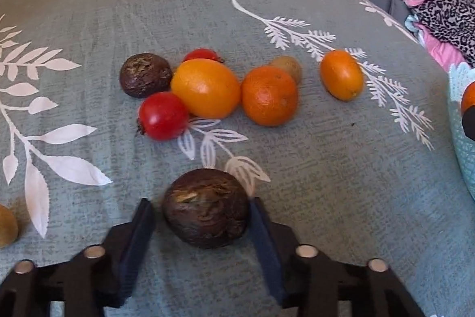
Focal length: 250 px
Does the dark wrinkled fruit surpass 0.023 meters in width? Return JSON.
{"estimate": true}

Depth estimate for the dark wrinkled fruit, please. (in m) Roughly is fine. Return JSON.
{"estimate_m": 0.11}

